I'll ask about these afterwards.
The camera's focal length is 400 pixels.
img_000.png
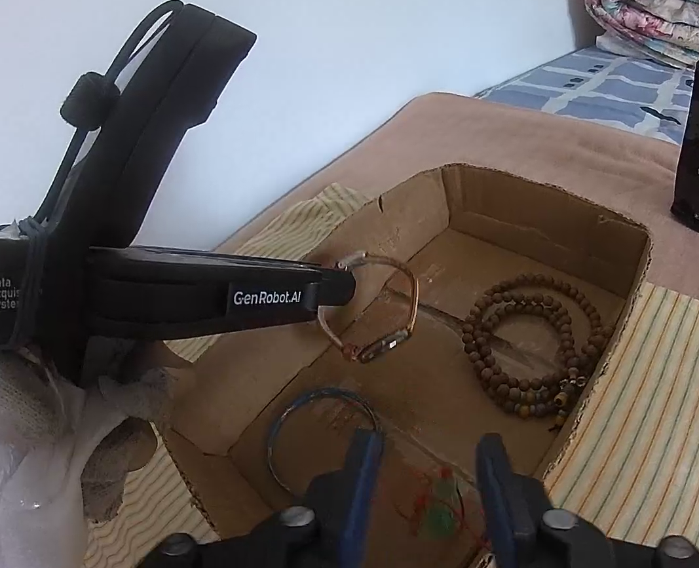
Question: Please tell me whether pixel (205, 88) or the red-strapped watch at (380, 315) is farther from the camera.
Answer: The red-strapped watch at (380, 315)

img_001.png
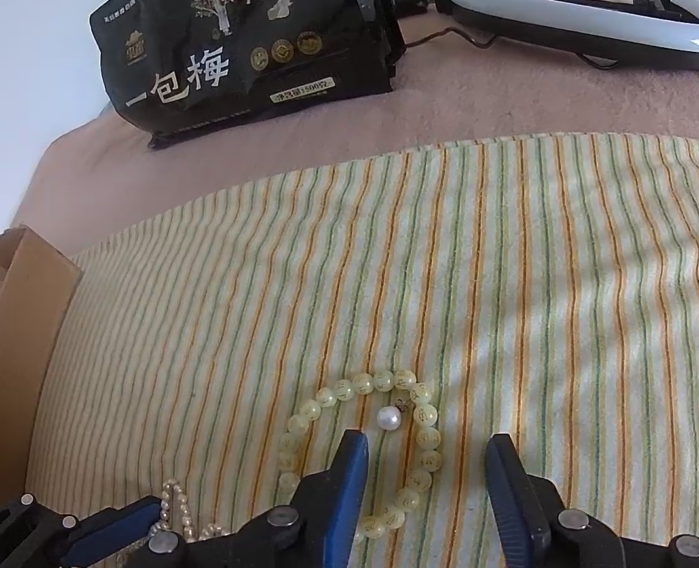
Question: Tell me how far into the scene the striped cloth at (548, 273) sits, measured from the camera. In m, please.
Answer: 0.138 m

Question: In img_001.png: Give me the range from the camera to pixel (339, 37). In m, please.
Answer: 0.215 m

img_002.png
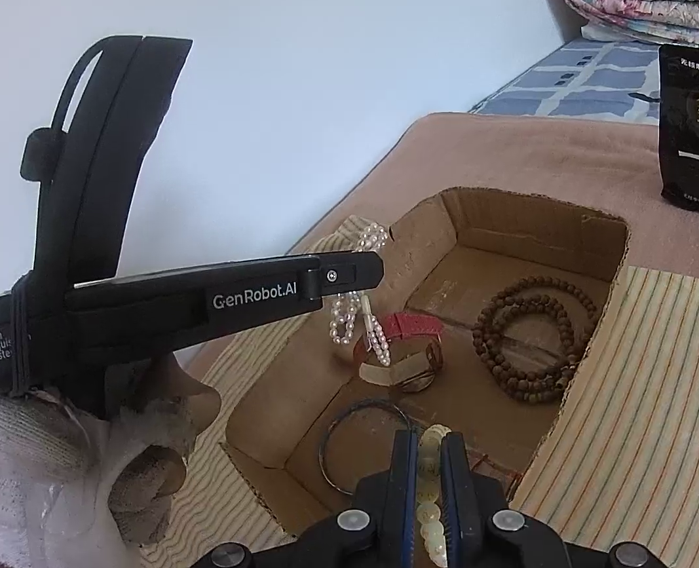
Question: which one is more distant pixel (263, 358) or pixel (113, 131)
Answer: Pixel (263, 358)

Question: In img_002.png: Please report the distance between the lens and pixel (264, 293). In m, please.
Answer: 0.115 m

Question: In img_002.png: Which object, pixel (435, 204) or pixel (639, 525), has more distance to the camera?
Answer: Pixel (435, 204)

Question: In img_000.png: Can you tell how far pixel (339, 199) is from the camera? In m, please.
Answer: 0.408 m

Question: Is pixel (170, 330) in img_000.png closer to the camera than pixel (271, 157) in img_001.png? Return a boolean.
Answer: True

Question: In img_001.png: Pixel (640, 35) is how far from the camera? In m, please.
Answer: 0.166 m

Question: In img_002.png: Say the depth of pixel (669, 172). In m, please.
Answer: 0.266 m

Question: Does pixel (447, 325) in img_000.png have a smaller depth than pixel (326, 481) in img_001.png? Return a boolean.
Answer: False

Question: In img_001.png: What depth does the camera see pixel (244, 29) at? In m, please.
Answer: 0.227 m

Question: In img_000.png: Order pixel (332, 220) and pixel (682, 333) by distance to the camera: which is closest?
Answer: Pixel (682, 333)

